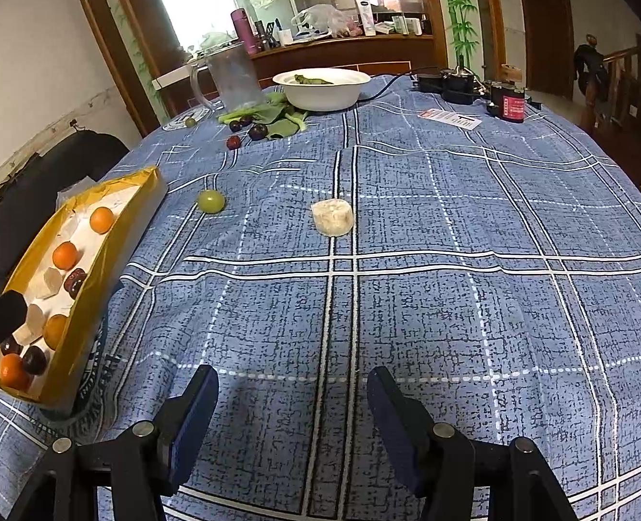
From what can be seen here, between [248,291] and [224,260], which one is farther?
[224,260]

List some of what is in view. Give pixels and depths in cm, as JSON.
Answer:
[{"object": "yellow tray", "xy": [122, 235], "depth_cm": 23.2}, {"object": "banana chunk", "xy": [333, 217], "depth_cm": 20.9}]

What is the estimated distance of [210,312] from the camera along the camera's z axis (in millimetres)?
178

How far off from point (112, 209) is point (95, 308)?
21.9cm

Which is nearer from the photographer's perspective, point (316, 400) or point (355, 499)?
point (355, 499)

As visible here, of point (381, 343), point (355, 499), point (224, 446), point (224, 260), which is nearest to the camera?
point (355, 499)

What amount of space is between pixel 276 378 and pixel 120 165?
22.18 inches

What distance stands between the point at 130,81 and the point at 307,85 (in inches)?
56.64

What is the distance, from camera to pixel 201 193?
0.870ft

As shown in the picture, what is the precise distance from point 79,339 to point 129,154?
531 millimetres

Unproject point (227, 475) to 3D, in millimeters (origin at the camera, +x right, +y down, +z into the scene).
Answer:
(-42, 100, 107)

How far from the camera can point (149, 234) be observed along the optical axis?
27.0 centimetres

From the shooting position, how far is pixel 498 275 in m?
0.164

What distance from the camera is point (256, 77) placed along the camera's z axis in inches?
18.50

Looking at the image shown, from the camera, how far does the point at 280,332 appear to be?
163 mm

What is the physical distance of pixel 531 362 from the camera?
0.120 metres

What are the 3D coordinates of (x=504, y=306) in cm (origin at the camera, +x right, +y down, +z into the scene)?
(10.8, 2.3, 14.8)

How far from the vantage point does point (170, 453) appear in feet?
0.188
